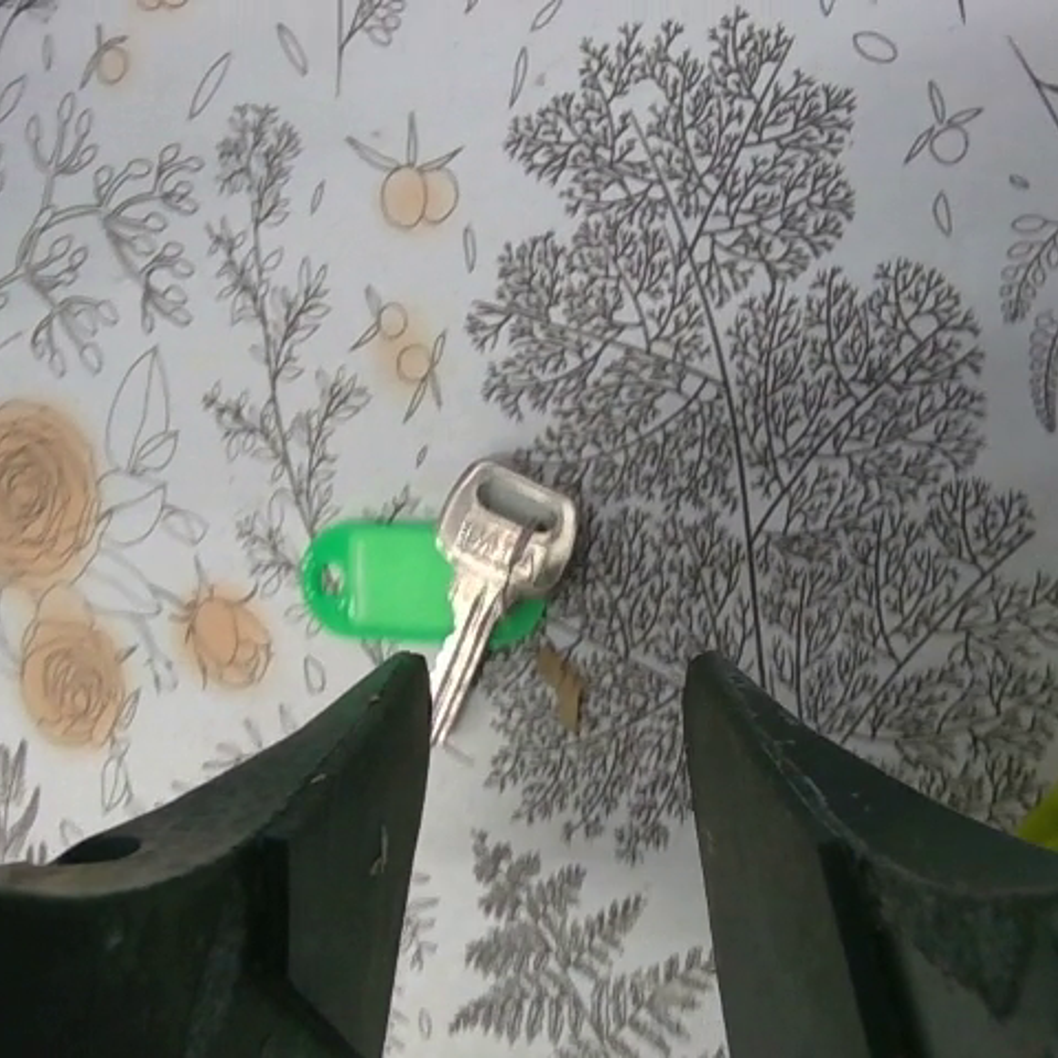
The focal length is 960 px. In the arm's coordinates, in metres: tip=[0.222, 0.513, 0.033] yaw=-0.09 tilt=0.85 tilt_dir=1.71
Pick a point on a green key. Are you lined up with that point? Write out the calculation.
Green key: pixel (378, 571)
Spot straight below the gripper: (588, 635)
Gap right in the picture ≈ -0.040 m
Gap up in the picture ≈ 0.011 m
Picture right, in the arm's axes = (cos(yaw), sin(yaw)) = (cos(-0.09), sin(-0.09)) = (0.996, -0.090)
Picture up, in the arm's axes = (-sin(yaw), cos(yaw)) = (0.090, 0.996)
Move = gap right × picture right + gap up × picture up = -0.040 × (0.996, -0.090) + 0.011 × (0.090, 0.996) = (-0.039, 0.015) m
New position = tip + move = (0.222, 0.513) + (-0.039, 0.015) = (0.183, 0.528) m
Distance to move = √((-0.039)² + 0.015²) = 0.042 m
Lined up (within 0.02 m)? 0.042 ≥ 0.02, so no
